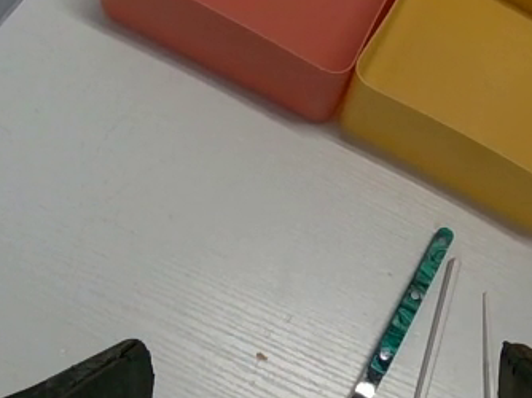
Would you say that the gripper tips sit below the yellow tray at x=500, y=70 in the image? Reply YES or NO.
YES
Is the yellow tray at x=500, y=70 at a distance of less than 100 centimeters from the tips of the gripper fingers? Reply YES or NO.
YES
